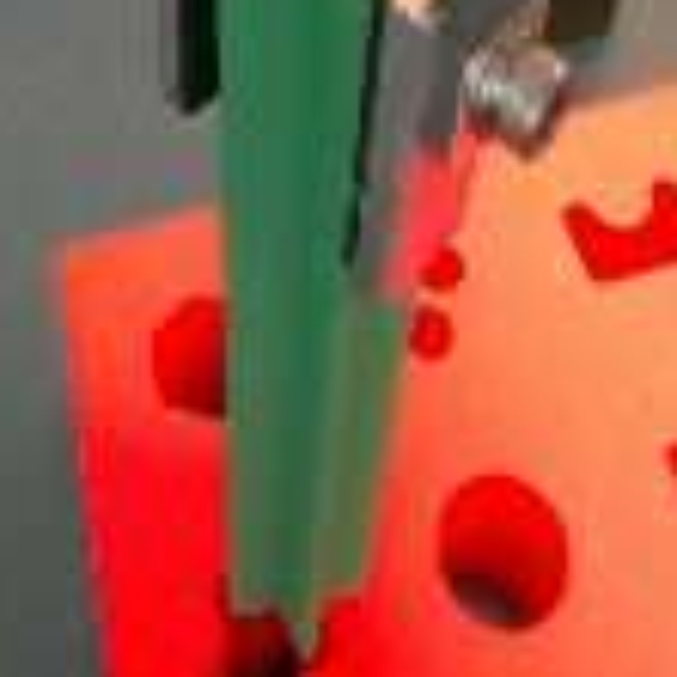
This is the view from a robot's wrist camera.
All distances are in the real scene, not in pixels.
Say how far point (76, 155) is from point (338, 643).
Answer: approx. 20.9 centimeters
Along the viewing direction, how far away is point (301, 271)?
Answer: approx. 15.3 centimeters
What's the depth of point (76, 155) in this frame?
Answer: approx. 38.7 centimeters
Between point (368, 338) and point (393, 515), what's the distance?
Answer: approx. 10.6 centimeters
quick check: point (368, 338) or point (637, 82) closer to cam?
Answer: point (368, 338)
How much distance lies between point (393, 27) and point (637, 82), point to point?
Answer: approx. 33.6 centimeters
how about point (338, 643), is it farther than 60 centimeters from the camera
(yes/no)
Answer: no
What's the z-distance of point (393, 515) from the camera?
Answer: approx. 26.4 centimeters
